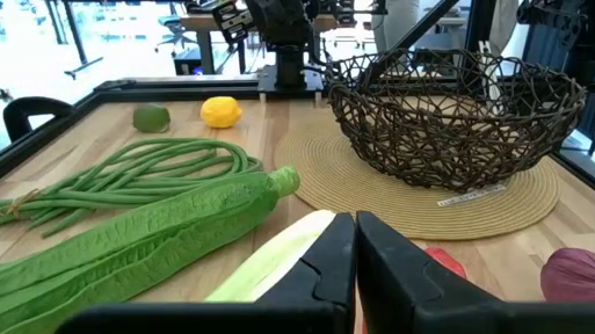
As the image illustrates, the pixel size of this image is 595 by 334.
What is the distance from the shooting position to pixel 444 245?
35.1 centimetres

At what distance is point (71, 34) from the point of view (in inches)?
165.42

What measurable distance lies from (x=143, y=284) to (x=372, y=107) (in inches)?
11.13

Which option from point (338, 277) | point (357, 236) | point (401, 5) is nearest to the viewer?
point (338, 277)

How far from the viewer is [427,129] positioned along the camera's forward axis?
14.87 inches

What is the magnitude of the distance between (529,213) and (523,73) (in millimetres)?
257

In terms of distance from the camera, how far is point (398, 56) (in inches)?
28.94

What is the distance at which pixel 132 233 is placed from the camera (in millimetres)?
319

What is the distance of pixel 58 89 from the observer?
3.73 metres

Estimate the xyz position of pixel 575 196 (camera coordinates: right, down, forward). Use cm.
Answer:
(32.3, 3.5, 41.5)

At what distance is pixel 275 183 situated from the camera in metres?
0.39

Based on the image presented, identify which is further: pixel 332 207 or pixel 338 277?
pixel 332 207

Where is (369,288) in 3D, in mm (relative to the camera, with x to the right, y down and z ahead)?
(16, 28, 85)

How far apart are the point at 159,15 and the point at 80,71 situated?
3.815 ft

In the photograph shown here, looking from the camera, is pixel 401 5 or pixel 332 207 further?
pixel 401 5

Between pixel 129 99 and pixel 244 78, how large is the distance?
236mm

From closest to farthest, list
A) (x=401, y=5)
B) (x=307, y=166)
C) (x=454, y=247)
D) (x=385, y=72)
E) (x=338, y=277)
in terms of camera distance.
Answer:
(x=338, y=277) → (x=454, y=247) → (x=307, y=166) → (x=385, y=72) → (x=401, y=5)

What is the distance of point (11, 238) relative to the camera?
0.39 m

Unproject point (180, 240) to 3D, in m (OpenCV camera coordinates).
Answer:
(-0.101, 0.064, 0.331)

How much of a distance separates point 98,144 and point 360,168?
0.40 m

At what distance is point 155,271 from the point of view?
0.32 m

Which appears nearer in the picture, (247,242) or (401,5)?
(247,242)

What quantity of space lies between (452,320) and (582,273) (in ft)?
0.89
